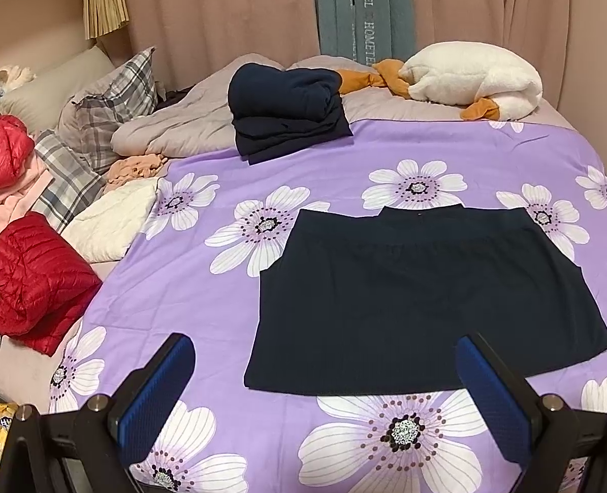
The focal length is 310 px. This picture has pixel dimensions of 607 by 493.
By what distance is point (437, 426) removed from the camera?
12.14 inches

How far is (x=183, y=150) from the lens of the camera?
2.938 ft

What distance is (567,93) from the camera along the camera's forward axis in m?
1.078

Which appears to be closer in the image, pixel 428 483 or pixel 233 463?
pixel 428 483

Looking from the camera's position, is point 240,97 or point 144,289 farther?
point 240,97

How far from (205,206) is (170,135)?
0.380 m

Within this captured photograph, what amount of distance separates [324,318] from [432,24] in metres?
1.423

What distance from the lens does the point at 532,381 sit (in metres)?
0.309

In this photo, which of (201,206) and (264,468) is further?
(201,206)

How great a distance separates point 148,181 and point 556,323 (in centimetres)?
94.6

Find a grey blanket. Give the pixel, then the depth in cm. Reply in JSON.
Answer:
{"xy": [176, 129], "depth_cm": 92.2}

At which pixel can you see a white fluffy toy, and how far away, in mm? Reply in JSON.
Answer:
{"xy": [476, 78], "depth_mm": 731}

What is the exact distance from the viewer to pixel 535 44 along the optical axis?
39.16 inches

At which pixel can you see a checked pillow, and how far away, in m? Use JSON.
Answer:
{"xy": [110, 111], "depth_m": 0.934}

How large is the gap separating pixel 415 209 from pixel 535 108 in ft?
2.297

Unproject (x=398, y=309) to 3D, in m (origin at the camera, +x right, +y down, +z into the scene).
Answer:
(0.136, 0.092, 0.433)

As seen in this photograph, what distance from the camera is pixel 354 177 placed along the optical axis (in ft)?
2.328

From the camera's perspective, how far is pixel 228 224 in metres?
0.654

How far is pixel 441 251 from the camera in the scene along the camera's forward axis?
19.19 inches

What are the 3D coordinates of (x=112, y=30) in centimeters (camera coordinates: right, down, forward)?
(-97.6, -105.9, 105.9)
